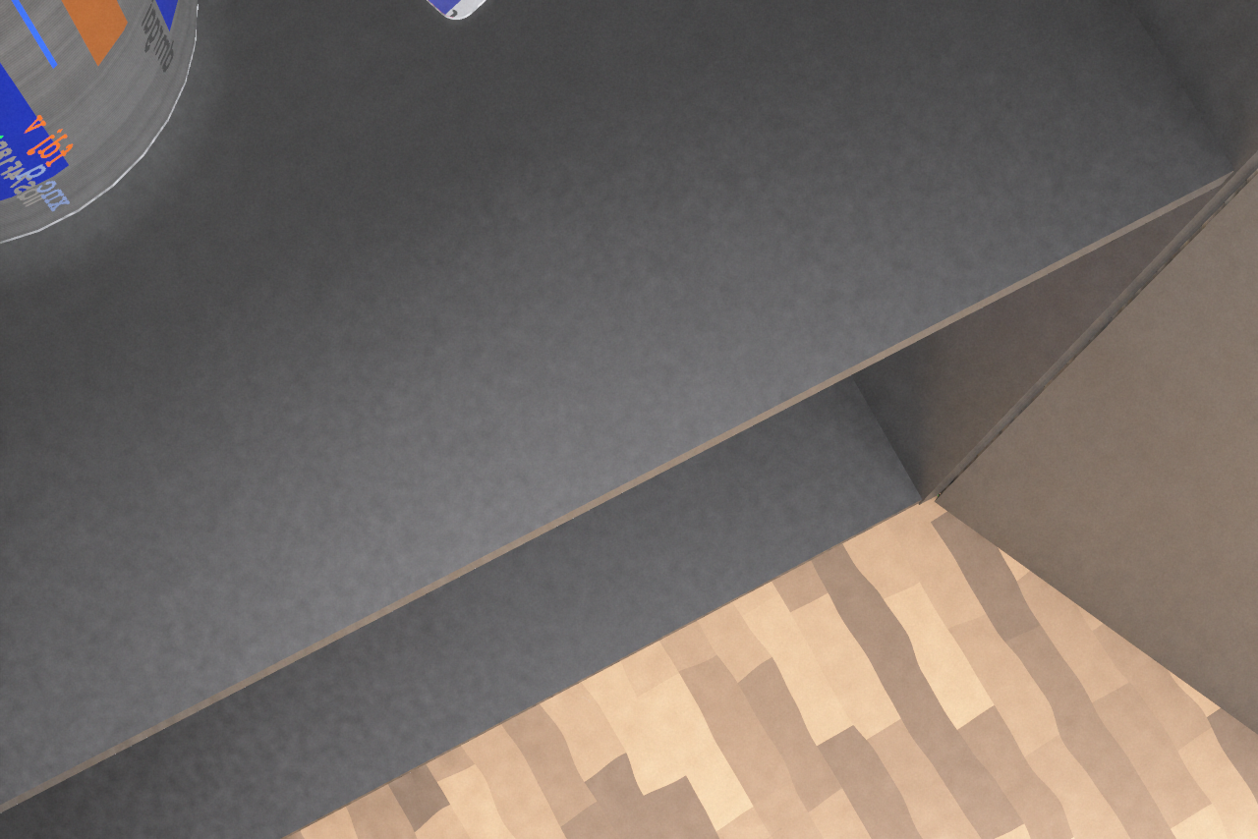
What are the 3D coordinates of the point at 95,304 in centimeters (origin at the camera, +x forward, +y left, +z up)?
(28.6, 7.9, 1.7)

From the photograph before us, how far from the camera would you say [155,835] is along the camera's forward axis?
52.0 cm

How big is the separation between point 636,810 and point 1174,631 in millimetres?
154

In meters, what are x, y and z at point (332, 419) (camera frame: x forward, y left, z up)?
(0.283, 0.044, 0.000)

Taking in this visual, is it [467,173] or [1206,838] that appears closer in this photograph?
[467,173]

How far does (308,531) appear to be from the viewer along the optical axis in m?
0.279

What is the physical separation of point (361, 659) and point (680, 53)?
278 millimetres

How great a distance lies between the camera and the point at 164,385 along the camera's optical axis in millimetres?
284

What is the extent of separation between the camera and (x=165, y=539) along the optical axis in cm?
27.8

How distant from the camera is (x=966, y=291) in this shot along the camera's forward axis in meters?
0.292

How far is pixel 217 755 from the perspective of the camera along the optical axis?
1.726 ft

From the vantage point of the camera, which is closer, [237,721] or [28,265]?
[28,265]

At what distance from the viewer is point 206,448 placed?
0.282 metres

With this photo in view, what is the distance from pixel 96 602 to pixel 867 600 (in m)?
0.311

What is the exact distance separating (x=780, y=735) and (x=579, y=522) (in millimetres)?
82

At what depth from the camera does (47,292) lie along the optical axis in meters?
0.286

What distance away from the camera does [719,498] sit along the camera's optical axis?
1.799 feet

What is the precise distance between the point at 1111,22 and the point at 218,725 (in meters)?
0.328

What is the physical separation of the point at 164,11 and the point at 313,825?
30.8 cm

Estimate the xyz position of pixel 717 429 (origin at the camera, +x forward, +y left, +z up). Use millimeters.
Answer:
(285, -13, -2)

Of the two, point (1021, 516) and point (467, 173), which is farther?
point (1021, 516)
